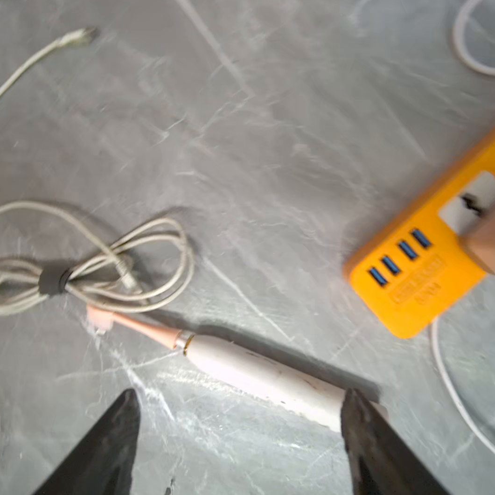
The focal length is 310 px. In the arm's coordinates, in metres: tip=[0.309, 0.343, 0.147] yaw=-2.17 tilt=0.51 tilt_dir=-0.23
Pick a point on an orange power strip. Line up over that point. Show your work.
Orange power strip: at (410, 273)
Where the gripper would land: (279, 305)
Gap right in the picture ≈ 0.078 m
Gap up in the picture ≈ 0.027 m
Picture right, in the arm's axes = (cos(yaw), sin(yaw)) = (cos(-2.17), sin(-2.17)) = (-0.564, -0.826)
Picture up, in the arm's axes = (-sin(yaw), cos(yaw)) = (0.826, -0.564)
Move = gap right · picture right + gap up · picture up = 0.078 · (-0.564, -0.826) + 0.027 · (0.826, -0.564) = (-0.022, -0.080) m
Goal = tip + move = (0.309, 0.343) + (-0.022, -0.080) = (0.287, 0.263) m
Distance to move = √((-0.022)² + (-0.080)²) = 0.083 m
Lined up already (within 0.02 m)? 0.083 ≥ 0.02, so no
